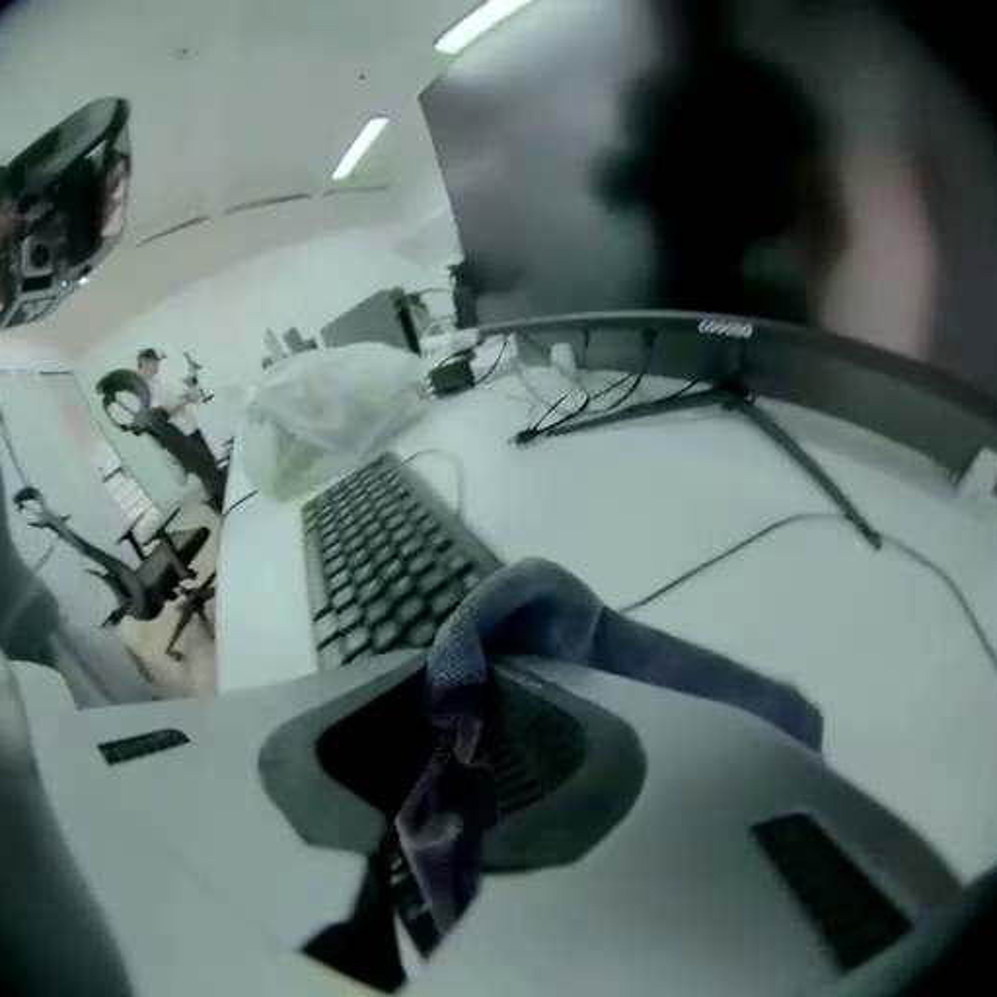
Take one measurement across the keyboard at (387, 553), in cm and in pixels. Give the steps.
Real size ≈ 14.0 cm
Endpoints: (313, 627), (440, 501)
Apparent size = √((440 - 313)² + (627 - 501)²) = 179 px
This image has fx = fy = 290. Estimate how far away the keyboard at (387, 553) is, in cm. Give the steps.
Depth = focal length · real size / apparent size = 290 · 14.0 / 179 = 22.7 cm
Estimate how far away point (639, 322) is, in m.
0.223
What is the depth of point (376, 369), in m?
0.409
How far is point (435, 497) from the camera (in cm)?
26.1
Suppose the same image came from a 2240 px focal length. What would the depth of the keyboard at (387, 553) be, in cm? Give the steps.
Depth = focal length · real size / apparent size = 2240 · 14.0 / 179 = 175.2 cm
